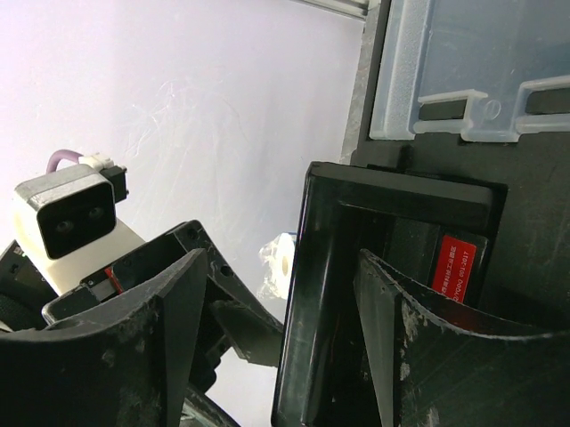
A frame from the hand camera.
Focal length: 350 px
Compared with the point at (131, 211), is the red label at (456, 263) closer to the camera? yes
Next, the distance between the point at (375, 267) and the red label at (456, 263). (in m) 0.026 m
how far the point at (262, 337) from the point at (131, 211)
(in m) 0.515 m
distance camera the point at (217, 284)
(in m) 0.213 m
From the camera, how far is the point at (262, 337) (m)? 0.207 m
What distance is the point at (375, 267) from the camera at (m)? 0.119 m
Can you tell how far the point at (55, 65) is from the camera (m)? 0.540 m
